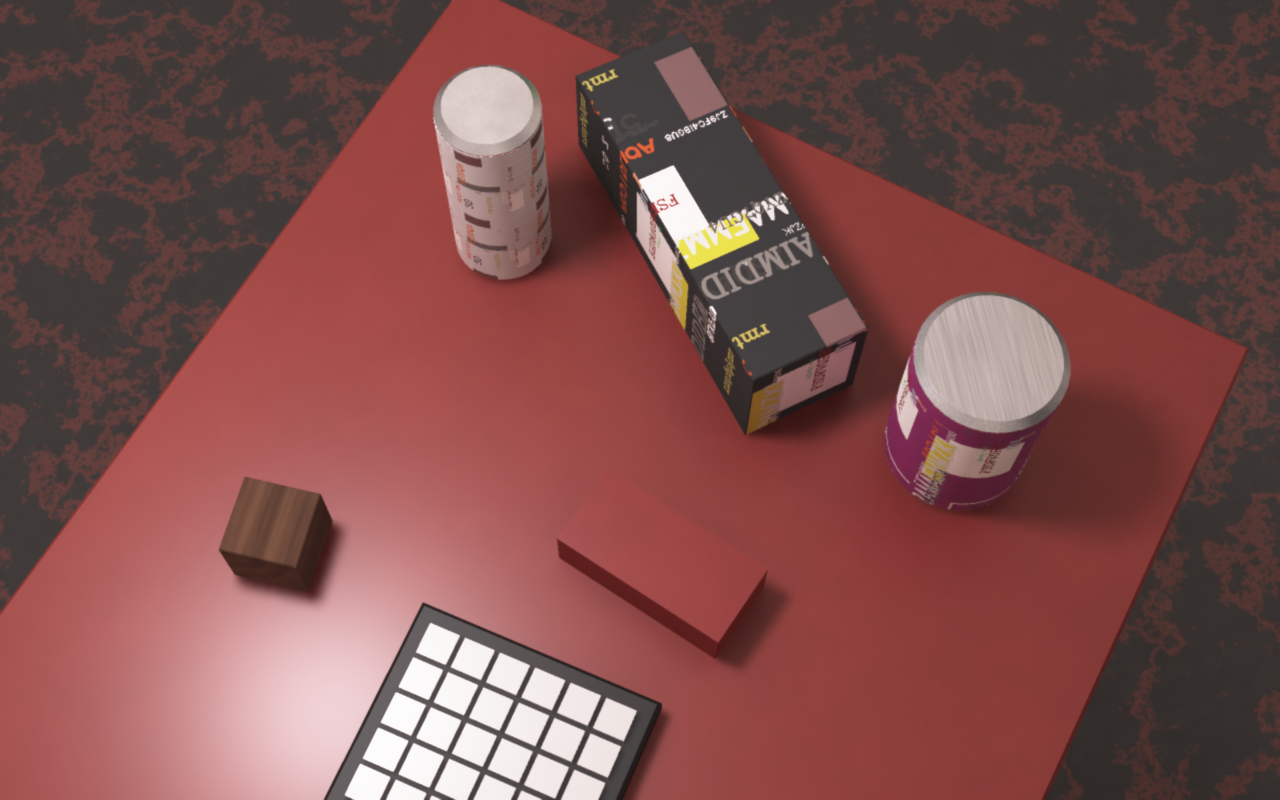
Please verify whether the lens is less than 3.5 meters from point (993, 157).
yes
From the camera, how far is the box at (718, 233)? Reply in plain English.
Maybe 0.884 meters.
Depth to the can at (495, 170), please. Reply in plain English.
Somewhere near 0.843 meters.
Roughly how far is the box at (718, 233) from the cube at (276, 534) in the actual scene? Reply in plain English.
Best guess: 0.269 meters.
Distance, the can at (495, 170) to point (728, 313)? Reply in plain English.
Around 0.136 meters, point to point.
